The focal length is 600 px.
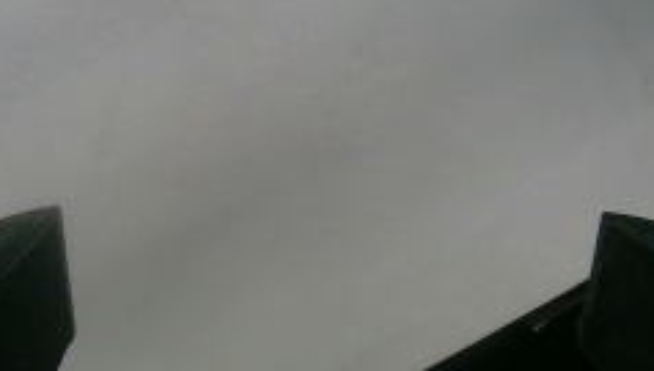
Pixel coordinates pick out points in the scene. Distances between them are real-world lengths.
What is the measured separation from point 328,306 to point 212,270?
3.9 centimetres

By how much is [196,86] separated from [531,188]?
0.11m

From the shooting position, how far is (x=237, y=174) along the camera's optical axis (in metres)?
0.18

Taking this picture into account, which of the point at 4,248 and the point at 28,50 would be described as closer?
the point at 4,248

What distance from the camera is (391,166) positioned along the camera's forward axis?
0.620 feet

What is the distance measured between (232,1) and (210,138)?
0.04m

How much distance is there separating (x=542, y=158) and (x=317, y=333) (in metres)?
0.09

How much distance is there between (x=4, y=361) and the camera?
2.74 inches

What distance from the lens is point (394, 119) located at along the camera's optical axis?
0.613 feet

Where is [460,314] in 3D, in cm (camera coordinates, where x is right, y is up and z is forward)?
(4.3, -4.3, 20.1)

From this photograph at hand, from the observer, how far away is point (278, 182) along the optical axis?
0.18 m

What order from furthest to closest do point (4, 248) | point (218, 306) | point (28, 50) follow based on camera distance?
1. point (218, 306)
2. point (28, 50)
3. point (4, 248)

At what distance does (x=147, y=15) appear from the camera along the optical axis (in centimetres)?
16.9

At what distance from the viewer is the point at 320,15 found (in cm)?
17.8

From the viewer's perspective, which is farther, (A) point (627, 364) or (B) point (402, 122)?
(B) point (402, 122)

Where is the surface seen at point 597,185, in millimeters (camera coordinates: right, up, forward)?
(86, 0, 201)

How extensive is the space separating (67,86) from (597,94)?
0.533 feet

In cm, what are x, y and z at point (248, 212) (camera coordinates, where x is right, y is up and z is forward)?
(-2.5, -0.9, 18.4)

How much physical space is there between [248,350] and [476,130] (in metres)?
0.10

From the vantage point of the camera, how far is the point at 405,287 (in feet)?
0.65

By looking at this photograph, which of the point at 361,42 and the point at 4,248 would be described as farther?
the point at 361,42

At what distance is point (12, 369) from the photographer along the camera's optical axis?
2.83 inches

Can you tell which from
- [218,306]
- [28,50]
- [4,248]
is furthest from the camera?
[218,306]
